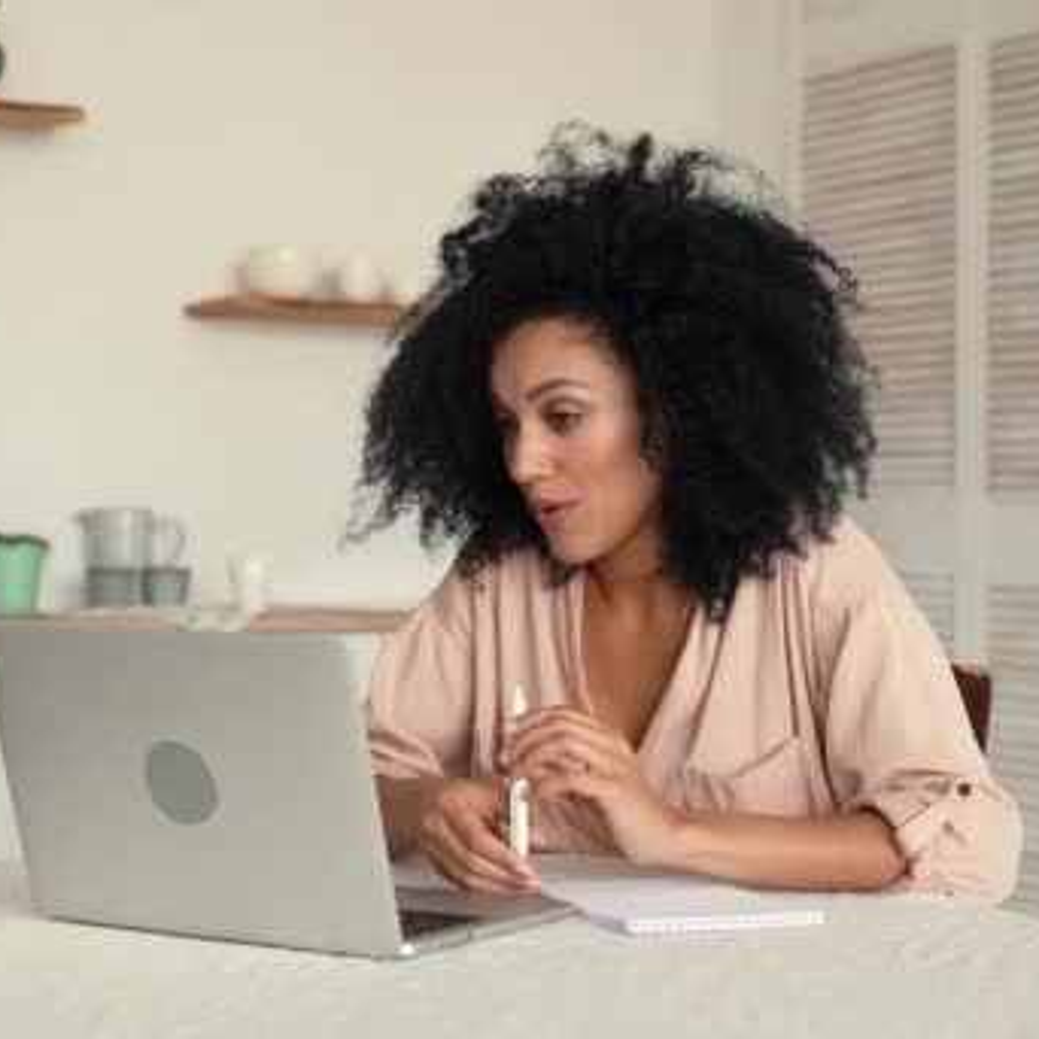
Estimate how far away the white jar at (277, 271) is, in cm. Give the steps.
Opposite edges: (235, 272), (318, 272)
Physical size ~ 15.8 cm
Apparent size = 318 - 235 = 83 px
Focal length ~ 2240 px
Depth = focal length * physical size / apparent size = 2240 * 15.8 / 83 = 426.4 cm
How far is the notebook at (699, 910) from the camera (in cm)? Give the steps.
Opposite edges: (569, 908), (817, 908)
Physical size ~ 18.4 cm
Apparent size = 817 - 569 = 248 px
Depth = focal length * physical size / apparent size = 2240 * 18.4 / 248 = 166.2 cm
